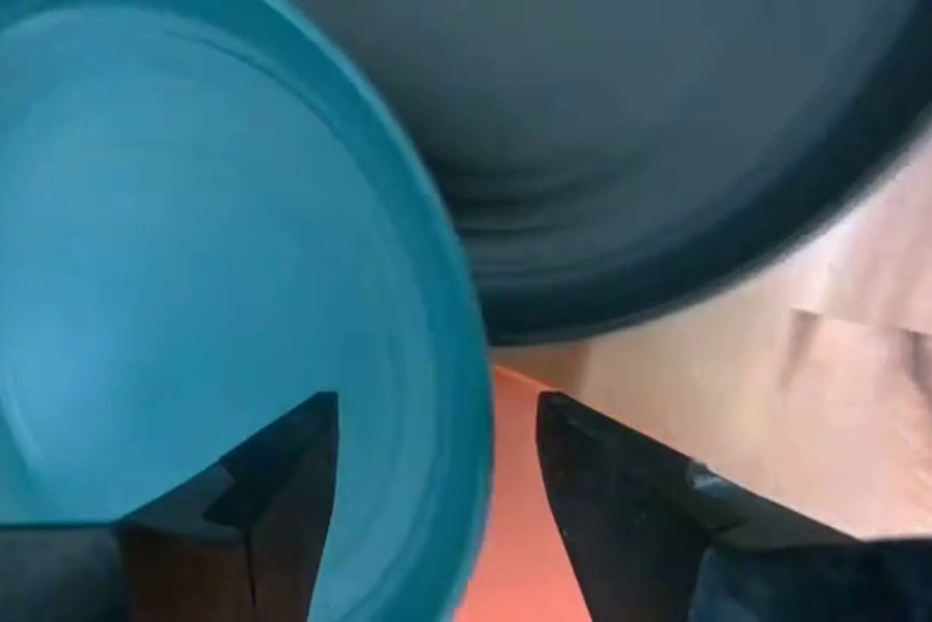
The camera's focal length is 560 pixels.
wrist cam up-down from the gripper's centerline to the teal plate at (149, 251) = up by 2.0 cm
the teal plate left/right from fingers = left by 7.3 cm
the teal plate depth = 14.6 cm
